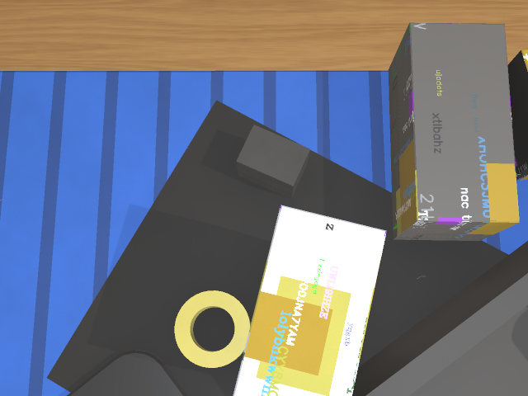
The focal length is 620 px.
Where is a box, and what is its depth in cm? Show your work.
Location: (451, 134)
Edge pixels: (450, 23), (456, 240)
Apparent span = √((456 − 450)² + (240 − 23)²) = 217 px
Physical span ≈ 15.6 cm
Distance = focal length × physical span ÷ apparent span = 620 × 15.6 ÷ 217 = 44.6 cm
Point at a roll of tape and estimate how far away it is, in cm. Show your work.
Location: (187, 326)
Edge pixels: (202, 366), (220, 291)
Apparent span = √((220 − 202)² + (366 − 291)²) = 77 px
Physical span ≈ 5.4 cm
Distance = focal length × physical span ÷ apparent span = 620 × 5.4 ÷ 77 = 43.5 cm
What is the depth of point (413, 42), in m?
0.42
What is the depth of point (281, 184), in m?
0.45
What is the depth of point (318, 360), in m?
0.31
